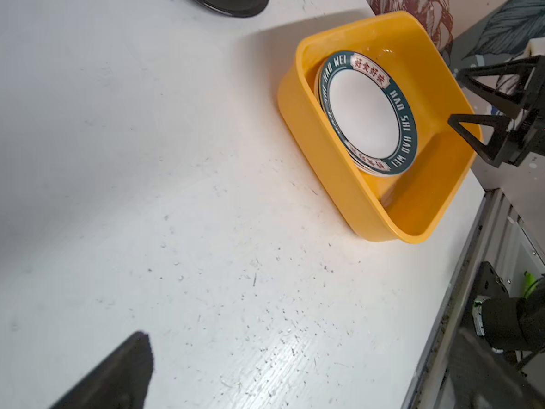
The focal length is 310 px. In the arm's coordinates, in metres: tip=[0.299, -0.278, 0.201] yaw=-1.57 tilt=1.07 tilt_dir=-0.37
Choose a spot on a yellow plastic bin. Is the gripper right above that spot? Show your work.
Yellow plastic bin: pixel (401, 199)
Spot straight below the gripper: (156, 347)
Gap right in the image ≈ 0.293 m
Gap up in the image ≈ 0.170 m
Image right, in the arm's axes = (cos(yaw), sin(yaw)) = (cos(-1.57), sin(-1.57)) = (0.001, -1.000)
Image up, in the arm's axes = (-sin(yaw), cos(yaw)) = (1.000, 0.001)
Move = gap right × image right + gap up × image up = 0.293 × (0.001, -1.000) + 0.170 × (1.000, 0.001) = (0.170, -0.293) m
Target = tip + move = (0.299, -0.278) + (0.170, -0.293) = (0.469, -0.571) m
Length of the move = √(0.170² + (-0.293)²) = 0.339 m
Lined up (within 0.02 m)? 0.339 ≥ 0.02, so no
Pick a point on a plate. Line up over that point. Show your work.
Plate: pixel (364, 104)
Spot straight below the gripper: (156, 347)
Gap right in the image ≈ 0.227 m
Gap up in the image ≈ 0.291 m
Image right, in the arm's axes = (cos(yaw), sin(yaw)) = (cos(-1.57), sin(-1.57)) = (0.001, -1.000)
Image up, in the arm's axes = (-sin(yaw), cos(yaw)) = (1.000, 0.001)
Move = gap right × image right + gap up × image up = 0.227 × (0.001, -1.000) + 0.291 × (1.000, 0.001) = (0.291, -0.227) m
Target = tip + move = (0.299, -0.278) + (0.291, -0.227) = (0.590, -0.505) m
Length of the move = √(0.291² + (-0.227)²) = 0.369 m
Already lined up (within 0.02 m)? 0.369 ≥ 0.02, so no
